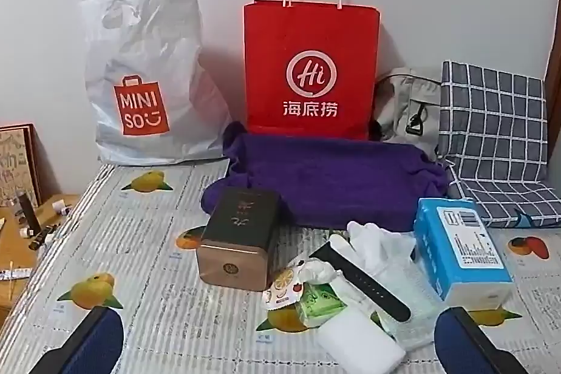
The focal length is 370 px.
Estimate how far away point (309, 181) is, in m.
0.62
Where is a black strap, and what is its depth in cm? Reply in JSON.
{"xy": [362, 280], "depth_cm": 39.6}
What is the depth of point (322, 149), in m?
0.68
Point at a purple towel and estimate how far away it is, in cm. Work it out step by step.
Position in the image: (329, 176)
Edge pixels: (228, 169), (443, 197)
Apparent size = √((443 - 228)² + (197 - 169)²) = 217 px
Real size ≈ 34.2 cm
Distance = focal length × real size / apparent size = 370 × 34.2 / 217 = 58.3 cm
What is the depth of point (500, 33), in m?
0.67
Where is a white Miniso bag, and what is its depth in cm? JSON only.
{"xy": [147, 79], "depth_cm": 52.8}
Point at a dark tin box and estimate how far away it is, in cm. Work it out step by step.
Position in the image: (238, 237)
Edge pixels: (203, 232), (272, 243)
Apparent size = √((272 - 203)² + (243 - 232)²) = 70 px
Real size ≈ 8.1 cm
Distance = focal length × real size / apparent size = 370 × 8.1 / 70 = 42.8 cm
